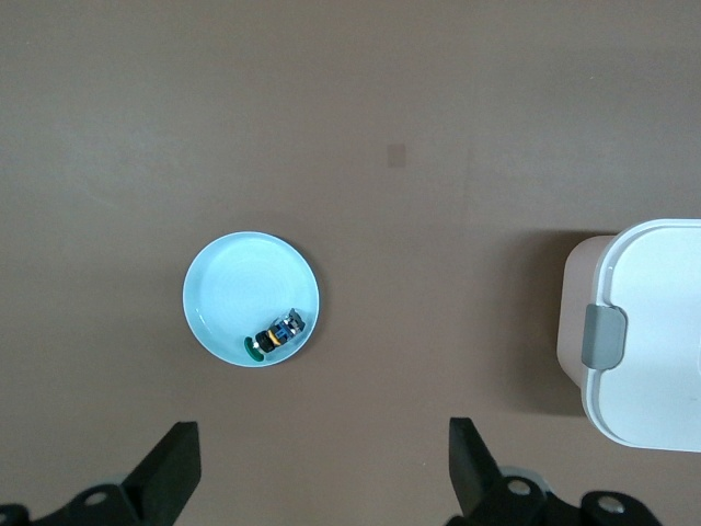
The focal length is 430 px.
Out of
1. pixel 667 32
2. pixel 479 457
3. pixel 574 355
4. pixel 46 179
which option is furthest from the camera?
pixel 46 179

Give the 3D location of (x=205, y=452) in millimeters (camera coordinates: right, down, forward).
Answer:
(-218, 270, 618)

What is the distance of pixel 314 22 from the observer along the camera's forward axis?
536mm

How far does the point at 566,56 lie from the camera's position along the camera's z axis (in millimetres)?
528

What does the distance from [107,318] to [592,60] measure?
73.2 centimetres

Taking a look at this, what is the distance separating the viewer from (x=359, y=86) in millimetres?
544

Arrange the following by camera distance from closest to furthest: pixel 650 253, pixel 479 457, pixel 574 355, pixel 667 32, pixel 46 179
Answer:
pixel 479 457 → pixel 650 253 → pixel 574 355 → pixel 667 32 → pixel 46 179

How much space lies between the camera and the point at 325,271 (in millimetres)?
576

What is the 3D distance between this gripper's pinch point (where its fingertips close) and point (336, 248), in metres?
0.42

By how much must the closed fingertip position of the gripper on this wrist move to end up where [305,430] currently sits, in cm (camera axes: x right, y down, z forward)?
(-6.0, 17.0, 44.2)

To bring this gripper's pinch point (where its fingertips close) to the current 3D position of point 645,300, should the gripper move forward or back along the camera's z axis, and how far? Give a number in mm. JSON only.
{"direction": "forward", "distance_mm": 246}

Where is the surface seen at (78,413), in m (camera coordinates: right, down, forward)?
(-0.406, 0.215, 0.619)

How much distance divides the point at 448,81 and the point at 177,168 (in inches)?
14.68

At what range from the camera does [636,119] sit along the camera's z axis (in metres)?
0.53

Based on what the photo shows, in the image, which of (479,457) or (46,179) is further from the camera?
(46,179)

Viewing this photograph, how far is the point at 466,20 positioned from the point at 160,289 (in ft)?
1.76

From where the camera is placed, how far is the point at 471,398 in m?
0.59

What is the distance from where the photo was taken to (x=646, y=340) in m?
0.41

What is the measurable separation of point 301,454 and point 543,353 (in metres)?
0.37

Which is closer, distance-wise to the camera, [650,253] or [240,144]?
[650,253]

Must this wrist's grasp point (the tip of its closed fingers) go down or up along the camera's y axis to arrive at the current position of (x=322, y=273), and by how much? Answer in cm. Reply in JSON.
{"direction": "up", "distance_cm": 5.5}

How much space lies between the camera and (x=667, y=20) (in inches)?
20.41

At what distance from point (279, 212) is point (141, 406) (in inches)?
13.74

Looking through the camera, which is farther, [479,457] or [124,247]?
[124,247]

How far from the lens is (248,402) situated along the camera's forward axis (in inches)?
23.82

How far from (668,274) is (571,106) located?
249mm

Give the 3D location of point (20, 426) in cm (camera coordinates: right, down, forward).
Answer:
(-49.6, 23.6, 62.6)
